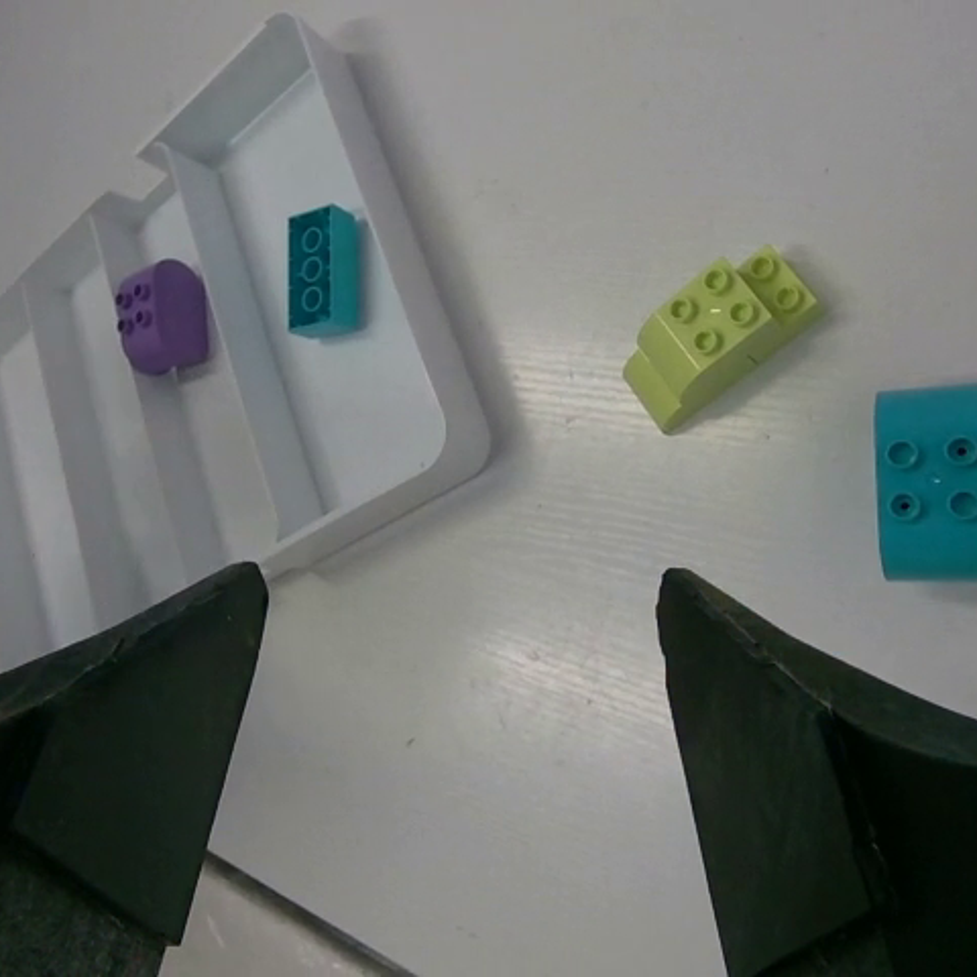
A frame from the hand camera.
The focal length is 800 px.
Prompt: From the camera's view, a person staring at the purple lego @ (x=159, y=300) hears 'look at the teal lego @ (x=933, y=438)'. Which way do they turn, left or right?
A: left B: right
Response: B

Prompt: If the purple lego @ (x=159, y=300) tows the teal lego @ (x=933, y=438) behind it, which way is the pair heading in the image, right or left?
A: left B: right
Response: A

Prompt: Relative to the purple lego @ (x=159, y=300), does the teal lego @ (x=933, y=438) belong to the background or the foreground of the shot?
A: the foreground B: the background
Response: A

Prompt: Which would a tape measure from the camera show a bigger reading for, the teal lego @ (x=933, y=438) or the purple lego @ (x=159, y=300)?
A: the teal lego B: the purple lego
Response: B

